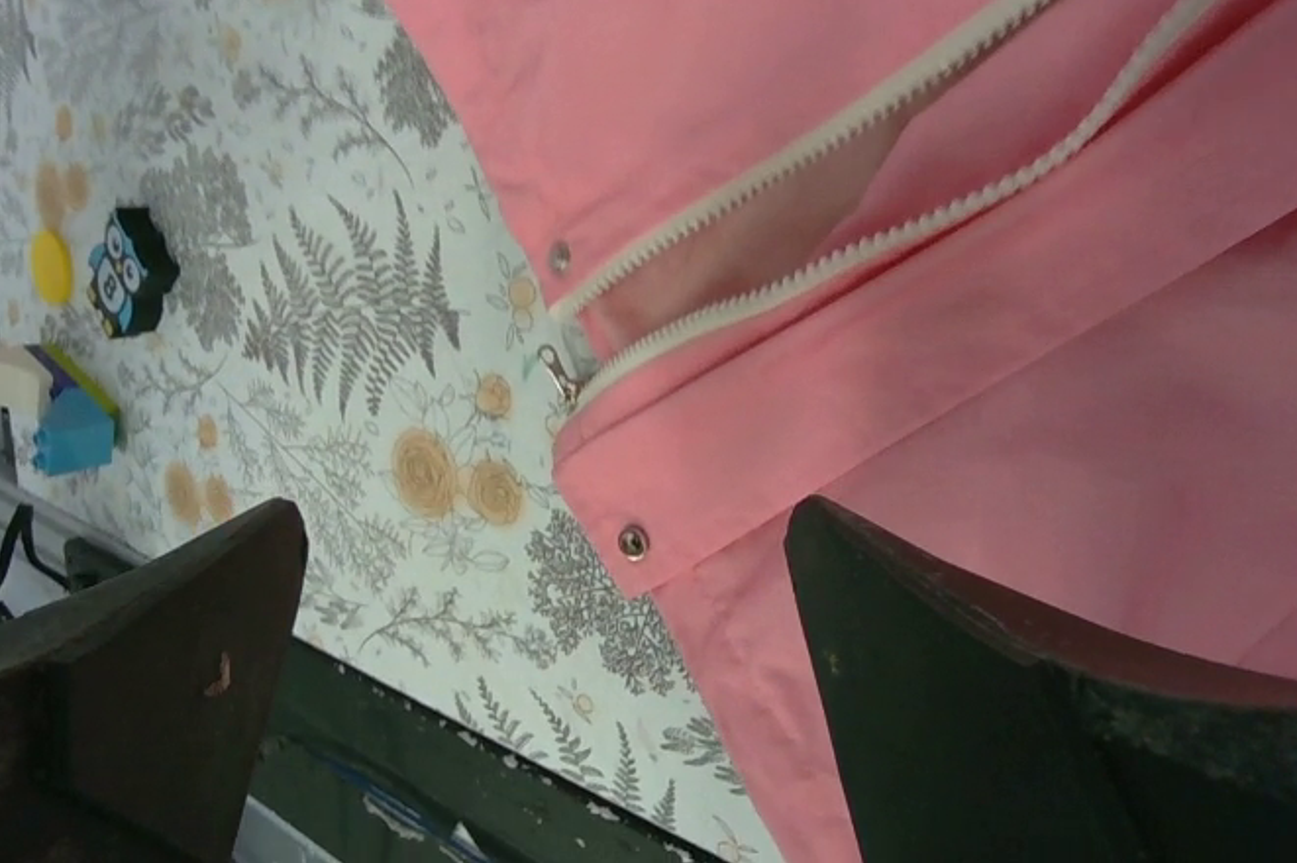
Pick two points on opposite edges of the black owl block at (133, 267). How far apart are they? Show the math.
Actual size: about 6.9 cm
Edges: (133, 208), (133, 334)
Size in pixels = 334 - 208 = 126 px
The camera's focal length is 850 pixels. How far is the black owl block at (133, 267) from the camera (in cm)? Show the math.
Distance = focal length * actual size / size in pixels = 850 * 6.9 / 126 = 46.5 cm
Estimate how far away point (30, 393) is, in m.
0.55
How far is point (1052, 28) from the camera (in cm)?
18.7
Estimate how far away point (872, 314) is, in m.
0.20
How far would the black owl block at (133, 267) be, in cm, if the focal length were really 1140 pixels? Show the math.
Distance = focal length * actual size / size in pixels = 1140 * 6.9 / 126 = 62.4 cm
